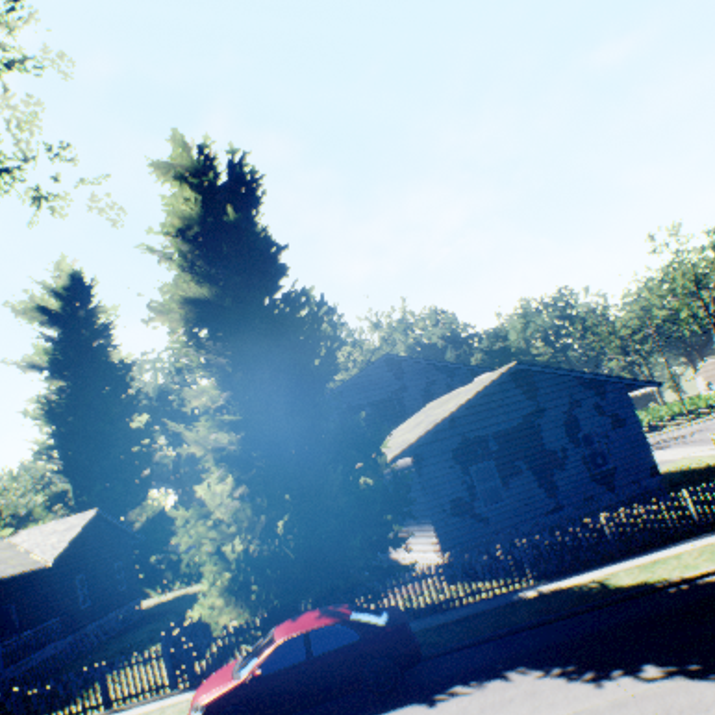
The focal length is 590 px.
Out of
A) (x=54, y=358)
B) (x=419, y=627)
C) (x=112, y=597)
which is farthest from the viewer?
(x=54, y=358)

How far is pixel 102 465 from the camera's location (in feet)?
133

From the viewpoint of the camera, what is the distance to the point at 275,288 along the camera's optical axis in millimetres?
18872

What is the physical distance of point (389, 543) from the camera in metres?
17.7

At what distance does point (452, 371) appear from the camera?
112ft

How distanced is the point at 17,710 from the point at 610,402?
2282 cm

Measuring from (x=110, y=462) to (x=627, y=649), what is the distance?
3531cm

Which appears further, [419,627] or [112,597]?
[112,597]

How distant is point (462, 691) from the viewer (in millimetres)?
10892

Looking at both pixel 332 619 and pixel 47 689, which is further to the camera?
pixel 47 689

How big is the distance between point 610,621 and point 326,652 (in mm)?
5855

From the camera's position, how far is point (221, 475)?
18275 mm

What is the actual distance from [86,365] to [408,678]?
35.7m

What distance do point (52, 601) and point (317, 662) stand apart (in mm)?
20670

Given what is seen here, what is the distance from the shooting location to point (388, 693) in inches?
464

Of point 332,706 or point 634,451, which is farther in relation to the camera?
point 634,451

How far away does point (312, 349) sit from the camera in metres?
18.9

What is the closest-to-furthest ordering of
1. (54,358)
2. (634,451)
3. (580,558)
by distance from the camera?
(580,558)
(634,451)
(54,358)

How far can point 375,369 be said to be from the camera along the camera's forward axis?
32.5 metres

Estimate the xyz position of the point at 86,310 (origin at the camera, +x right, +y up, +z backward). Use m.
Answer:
(-20.32, 3.44, -42.88)

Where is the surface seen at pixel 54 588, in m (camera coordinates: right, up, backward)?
(-14.23, -10.83, -26.70)

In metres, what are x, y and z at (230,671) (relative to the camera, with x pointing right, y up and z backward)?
(-2.72, -6.66, -12.30)

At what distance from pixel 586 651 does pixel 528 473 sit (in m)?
11.1
